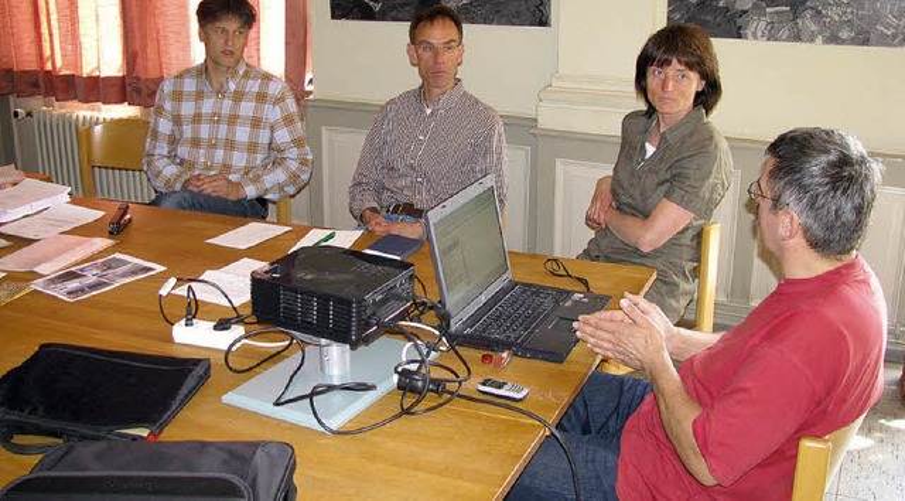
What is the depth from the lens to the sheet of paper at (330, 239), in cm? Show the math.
Opposite edges: (288, 251), (362, 231)
True span across the line of sight ~ 21.3 cm
Span in the image = sqrt((362 - 288)**2 + (251 - 231)**2) = 77 px
Focal length ~ 950 px
Distance from the camera = focal length * true span / span in the image = 950 * 21.3 / 77 = 262.8 cm
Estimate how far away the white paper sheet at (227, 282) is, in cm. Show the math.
Opposite edges: (173, 293), (267, 262)
True span across the line of sight ~ 23.7 cm
Span in the image = sqrt((267 - 173)**2 + (293 - 262)**2) = 99 px
Distance from the camera = focal length * true span / span in the image = 950 * 23.7 / 99 = 227.4 cm
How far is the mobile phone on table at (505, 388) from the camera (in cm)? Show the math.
Opposite edges: (477, 383), (527, 395)
True span across the line of sight ~ 9.3 cm
Span in the image = sqrt((527 - 477)**2 + (395 - 383)**2) = 51 px
Distance from the camera = focal length * true span / span in the image = 950 * 9.3 / 51 = 173.2 cm
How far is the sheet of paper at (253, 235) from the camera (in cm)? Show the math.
Opposite edges: (205, 241), (291, 227)
True span across the line of sight ~ 24.6 cm
Span in the image = sqrt((291 - 205)**2 + (241 - 227)**2) = 87 px
Distance from the camera = focal length * true span / span in the image = 950 * 24.6 / 87 = 268.6 cm
